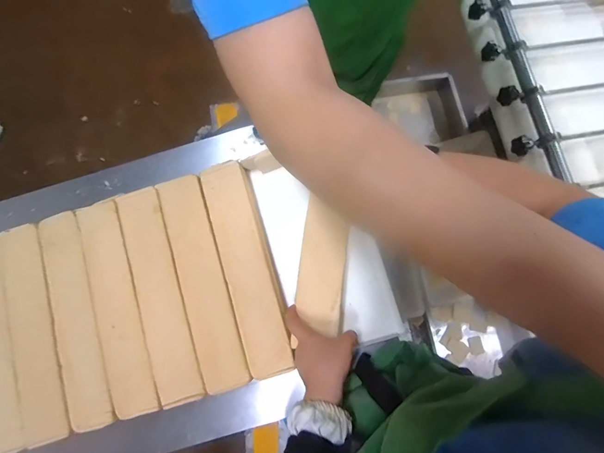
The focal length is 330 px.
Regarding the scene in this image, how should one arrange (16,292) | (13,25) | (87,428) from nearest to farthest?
(87,428) < (16,292) < (13,25)

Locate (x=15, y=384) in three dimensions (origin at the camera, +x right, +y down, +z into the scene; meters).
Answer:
(-0.444, 0.245, 0.515)

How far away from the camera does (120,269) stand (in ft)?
1.80

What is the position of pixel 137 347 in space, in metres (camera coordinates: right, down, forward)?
(-0.259, 0.191, 0.524)

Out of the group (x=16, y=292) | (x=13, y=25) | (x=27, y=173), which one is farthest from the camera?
(x=27, y=173)

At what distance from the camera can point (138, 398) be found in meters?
0.51

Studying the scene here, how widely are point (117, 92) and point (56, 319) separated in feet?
4.01

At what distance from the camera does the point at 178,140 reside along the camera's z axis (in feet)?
5.25

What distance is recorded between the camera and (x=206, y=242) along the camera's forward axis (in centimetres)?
55.6

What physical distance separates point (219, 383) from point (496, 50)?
0.76m

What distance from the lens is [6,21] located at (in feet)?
4.01

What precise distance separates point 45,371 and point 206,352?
25.3cm

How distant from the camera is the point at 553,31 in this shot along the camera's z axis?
0.67 meters

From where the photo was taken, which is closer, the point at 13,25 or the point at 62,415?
the point at 62,415

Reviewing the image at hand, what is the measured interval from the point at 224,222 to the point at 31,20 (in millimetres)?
1354

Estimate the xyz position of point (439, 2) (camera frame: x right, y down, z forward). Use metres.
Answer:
(0.530, -0.863, 1.280)

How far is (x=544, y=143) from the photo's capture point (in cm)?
58.6

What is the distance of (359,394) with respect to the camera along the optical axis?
1.573 ft

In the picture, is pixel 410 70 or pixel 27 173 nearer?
pixel 27 173

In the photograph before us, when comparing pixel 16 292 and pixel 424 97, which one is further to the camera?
pixel 424 97

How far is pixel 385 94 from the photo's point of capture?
1.54 meters

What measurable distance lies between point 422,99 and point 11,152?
1.77 metres

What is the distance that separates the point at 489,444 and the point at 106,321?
542 millimetres
